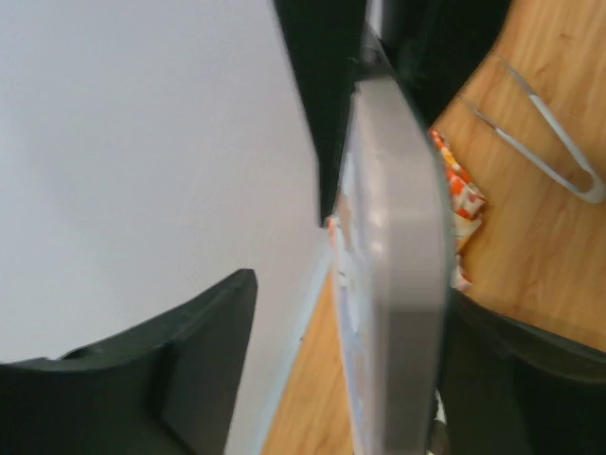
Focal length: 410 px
### For the log: distance between the lid at x=398, y=284 and the spot at pixel x=193, y=231 in cm?
53.8 cm.

### How far off is the lid at x=398, y=284 from whoever took this picture in cm?
6.9 cm.

### For the log: distance between the spot at pixel x=535, y=416 and the spot at pixel x=429, y=281 in cm?
2.7 cm.

### State how much farther from the camera the spot at pixel x=223, y=343 is than the spot at pixel x=429, y=281. (Unit: cm)
4.4 cm.

